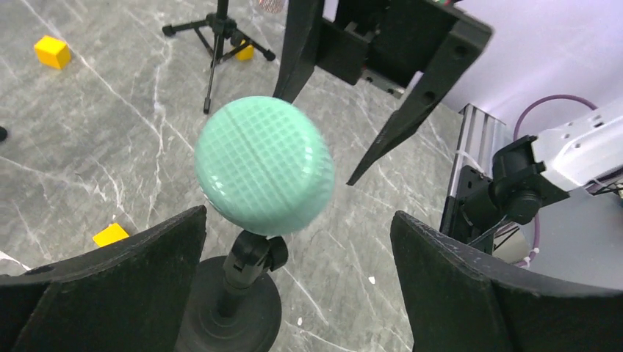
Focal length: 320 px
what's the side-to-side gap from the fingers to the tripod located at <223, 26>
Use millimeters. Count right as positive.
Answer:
-117
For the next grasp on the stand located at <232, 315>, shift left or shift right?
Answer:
left
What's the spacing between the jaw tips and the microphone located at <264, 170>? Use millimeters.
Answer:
68
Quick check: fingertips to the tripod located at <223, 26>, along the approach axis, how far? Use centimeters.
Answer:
35.5
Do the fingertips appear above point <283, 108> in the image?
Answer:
no
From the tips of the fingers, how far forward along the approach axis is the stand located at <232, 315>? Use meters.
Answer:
0.009
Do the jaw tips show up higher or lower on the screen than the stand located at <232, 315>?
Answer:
higher
